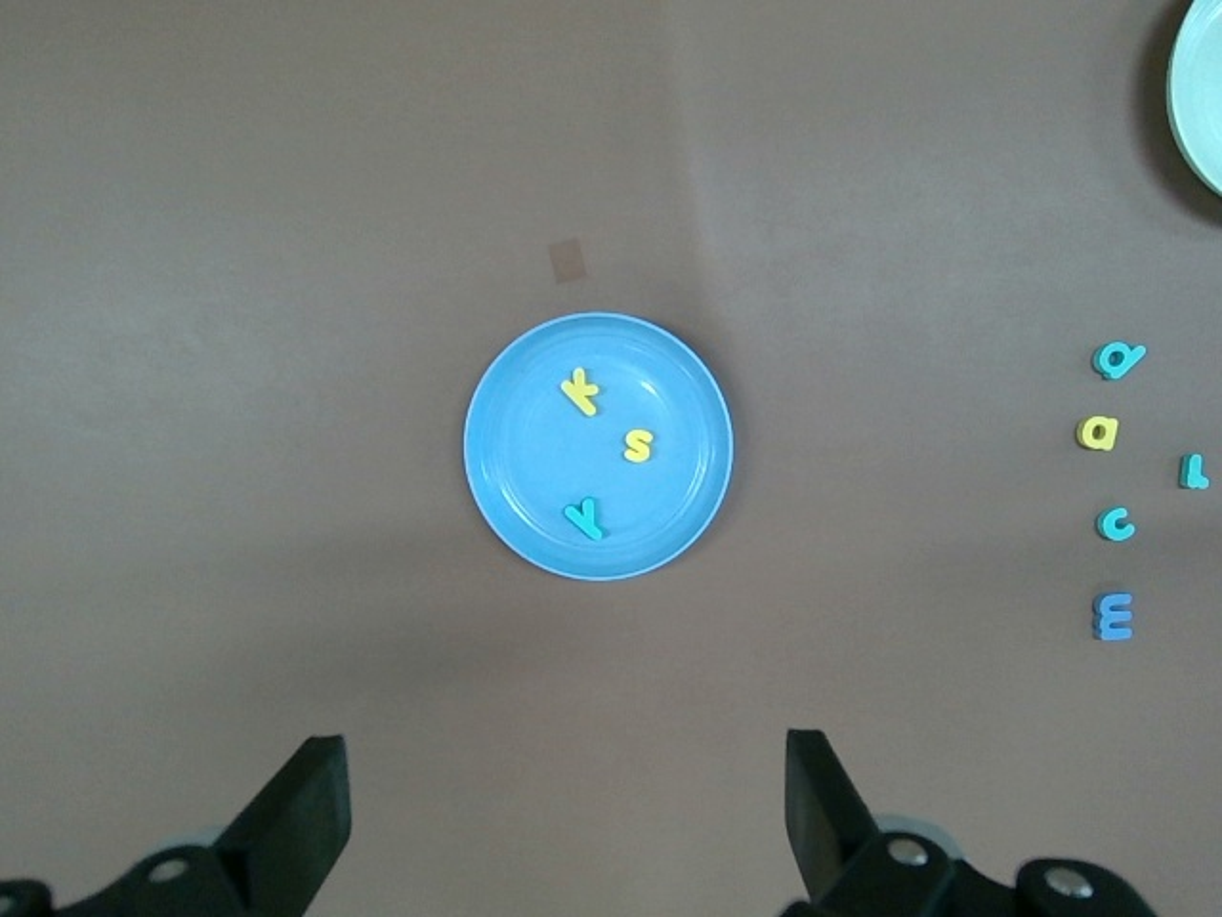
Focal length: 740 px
<question>Ignore everything else; how wide is the blue plate @ (600,486)?</question>
<answer>About 19.7cm.</answer>
